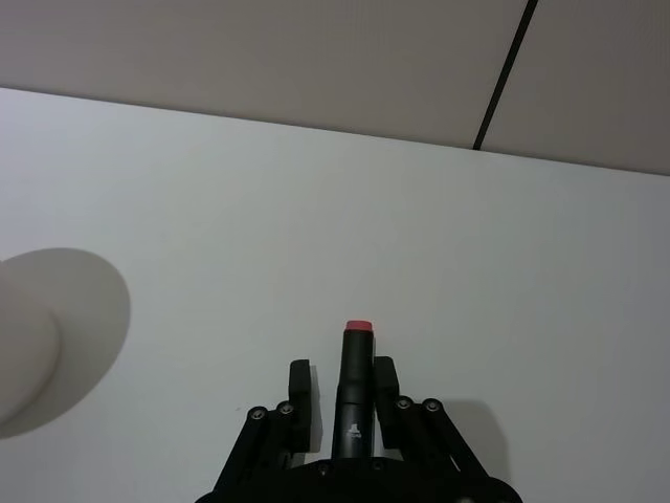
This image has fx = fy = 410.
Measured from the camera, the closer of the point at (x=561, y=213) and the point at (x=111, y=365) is the point at (x=111, y=365).
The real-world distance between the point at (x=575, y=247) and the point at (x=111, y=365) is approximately 24.7 centimeters.
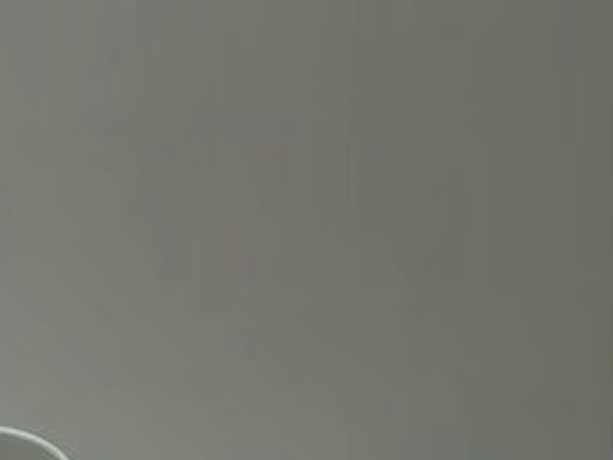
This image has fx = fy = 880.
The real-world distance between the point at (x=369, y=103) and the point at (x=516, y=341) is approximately 12.0 centimeters.
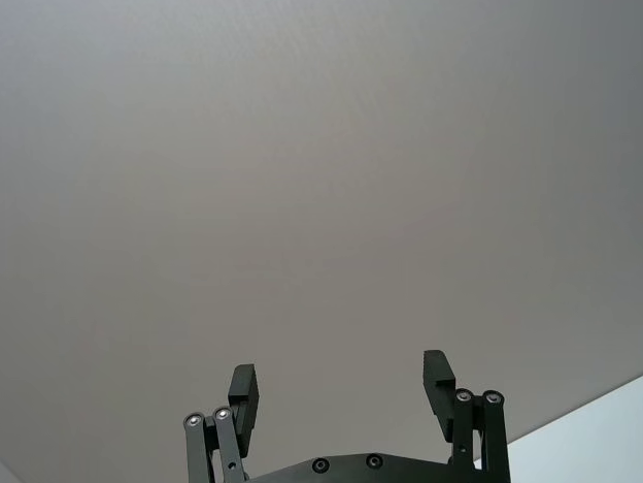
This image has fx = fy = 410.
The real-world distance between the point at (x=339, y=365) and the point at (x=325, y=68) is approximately 29.9 centimeters.
